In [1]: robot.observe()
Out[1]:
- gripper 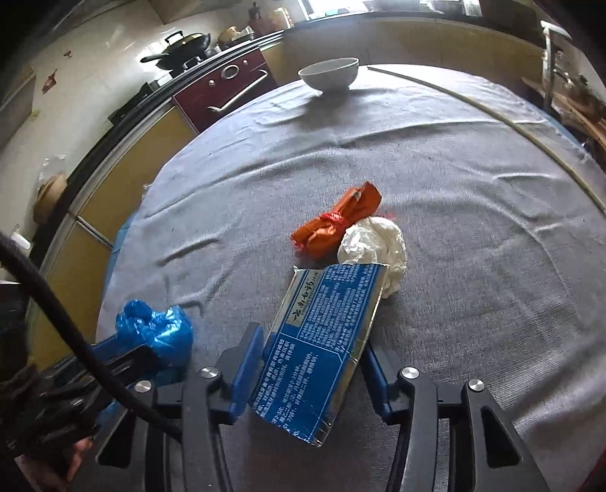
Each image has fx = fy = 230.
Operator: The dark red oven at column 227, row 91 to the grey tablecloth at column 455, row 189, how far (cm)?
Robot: 83.1 cm
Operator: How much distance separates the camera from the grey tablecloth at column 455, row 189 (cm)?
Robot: 16.8 cm
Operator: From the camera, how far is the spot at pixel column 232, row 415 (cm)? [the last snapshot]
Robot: 6.3 cm
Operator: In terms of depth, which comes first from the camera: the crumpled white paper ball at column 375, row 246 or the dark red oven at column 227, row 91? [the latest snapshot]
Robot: The crumpled white paper ball
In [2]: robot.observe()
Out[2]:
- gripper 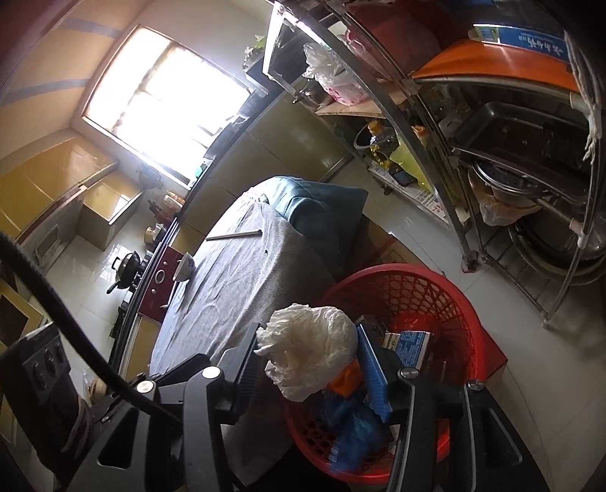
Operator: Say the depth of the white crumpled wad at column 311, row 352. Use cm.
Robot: 11.1 cm
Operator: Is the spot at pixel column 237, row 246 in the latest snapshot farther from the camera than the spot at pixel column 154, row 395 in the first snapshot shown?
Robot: Yes
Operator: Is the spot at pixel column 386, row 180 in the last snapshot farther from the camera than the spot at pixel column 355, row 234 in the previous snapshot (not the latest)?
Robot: Yes
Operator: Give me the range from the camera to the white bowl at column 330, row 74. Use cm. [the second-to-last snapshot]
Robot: 29.1 cm
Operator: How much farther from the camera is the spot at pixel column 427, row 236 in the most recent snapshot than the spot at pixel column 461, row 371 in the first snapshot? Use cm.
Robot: 74.0 cm
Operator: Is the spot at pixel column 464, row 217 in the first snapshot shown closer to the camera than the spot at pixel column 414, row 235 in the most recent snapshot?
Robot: Yes
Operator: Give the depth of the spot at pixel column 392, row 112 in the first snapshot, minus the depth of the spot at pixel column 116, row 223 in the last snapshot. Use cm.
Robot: -119.2 cm
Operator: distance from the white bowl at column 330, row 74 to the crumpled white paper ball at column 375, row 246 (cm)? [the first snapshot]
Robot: 35.2 cm
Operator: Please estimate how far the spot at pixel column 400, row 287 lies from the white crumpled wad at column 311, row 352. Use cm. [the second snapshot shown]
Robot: 18.7 cm
